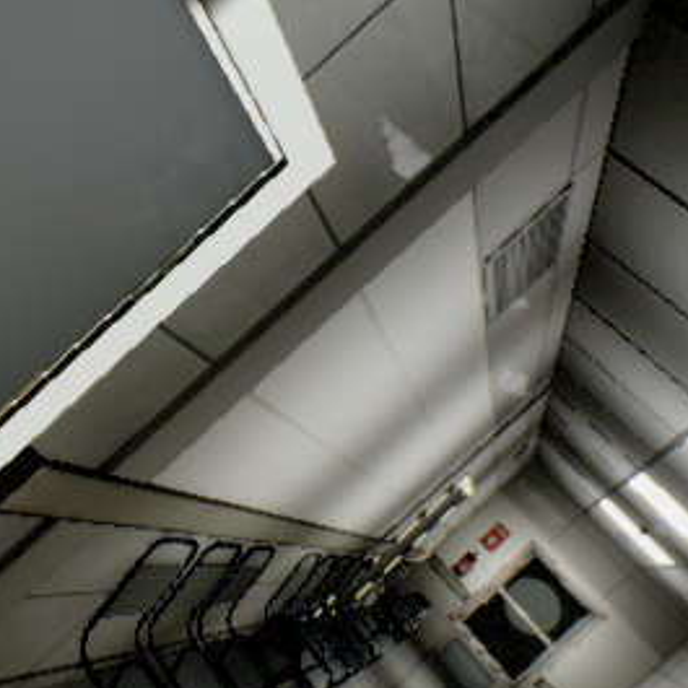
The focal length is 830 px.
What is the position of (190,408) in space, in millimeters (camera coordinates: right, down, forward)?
(-463, 180, 2423)

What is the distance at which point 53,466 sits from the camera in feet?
6.63

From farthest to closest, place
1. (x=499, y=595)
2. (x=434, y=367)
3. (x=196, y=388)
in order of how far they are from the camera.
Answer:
(x=499, y=595) → (x=434, y=367) → (x=196, y=388)

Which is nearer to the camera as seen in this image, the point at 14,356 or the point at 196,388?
the point at 14,356

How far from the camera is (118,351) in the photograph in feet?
6.14

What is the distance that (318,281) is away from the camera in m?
2.40

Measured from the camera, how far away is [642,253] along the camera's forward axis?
162 inches

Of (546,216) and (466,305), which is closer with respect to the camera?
(546,216)

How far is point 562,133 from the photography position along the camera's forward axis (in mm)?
3037

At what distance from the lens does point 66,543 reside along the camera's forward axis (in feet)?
8.31

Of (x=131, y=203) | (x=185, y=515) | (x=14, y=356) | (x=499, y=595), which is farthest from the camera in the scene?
(x=499, y=595)

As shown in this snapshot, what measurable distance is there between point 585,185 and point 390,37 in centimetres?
224

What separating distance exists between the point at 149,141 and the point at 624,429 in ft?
21.1

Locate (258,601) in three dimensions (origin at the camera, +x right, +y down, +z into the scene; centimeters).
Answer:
(-66, 177, 607)

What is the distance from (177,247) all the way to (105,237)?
0.78 feet

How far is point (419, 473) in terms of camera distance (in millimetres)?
6819

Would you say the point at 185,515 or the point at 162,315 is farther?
the point at 185,515

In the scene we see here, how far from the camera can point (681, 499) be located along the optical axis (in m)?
7.64

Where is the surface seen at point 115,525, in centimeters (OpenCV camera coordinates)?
(-75, 57, 267)

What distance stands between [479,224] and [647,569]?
11.0 metres

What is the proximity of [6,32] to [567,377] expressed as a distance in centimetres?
682

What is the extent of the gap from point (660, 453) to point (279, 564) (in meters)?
3.18

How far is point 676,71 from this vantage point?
9.01 feet
